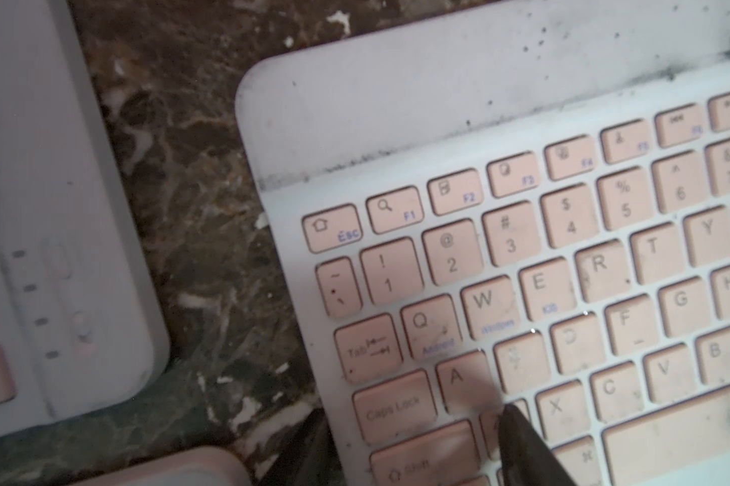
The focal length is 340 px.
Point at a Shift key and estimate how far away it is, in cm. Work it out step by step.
Location: (435, 460)
Endpoints: (375, 482), (474, 445)
Size in the image = sqrt((474 - 375)^2 + (482 - 445)^2) = 106 px
Real size ≈ 2.8 cm
Depth = focal length * real size / size in the image = 340 * 2.8 / 106 = 9.0 cm
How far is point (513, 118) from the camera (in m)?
0.089
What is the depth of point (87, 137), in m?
0.081
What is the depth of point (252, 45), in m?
0.088
